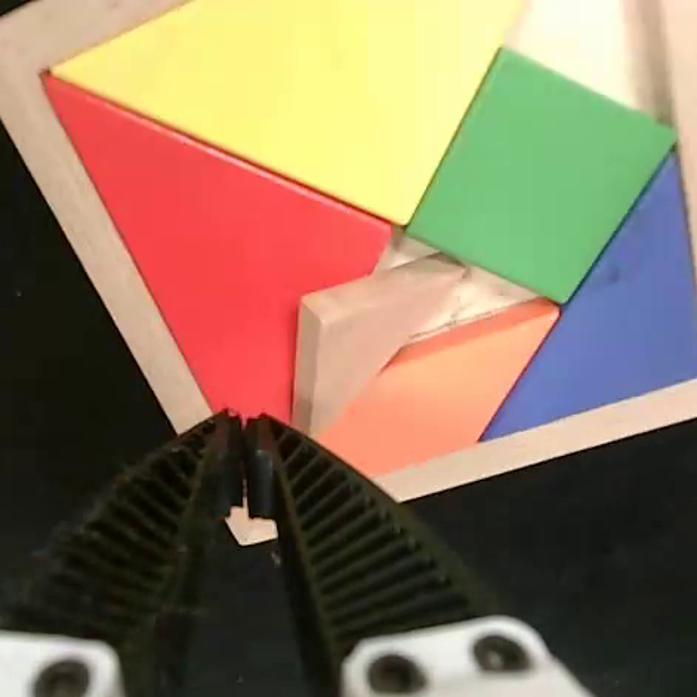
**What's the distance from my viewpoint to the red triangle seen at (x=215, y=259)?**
The depth is 0.130 meters.

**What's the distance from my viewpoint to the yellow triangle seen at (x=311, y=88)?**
The depth is 0.117 meters.

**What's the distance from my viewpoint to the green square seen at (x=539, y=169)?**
The depth is 0.122 meters.

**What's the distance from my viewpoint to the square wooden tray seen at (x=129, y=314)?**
The depth is 0.137 meters.

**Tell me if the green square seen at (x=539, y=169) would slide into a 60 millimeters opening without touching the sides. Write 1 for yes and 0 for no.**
1

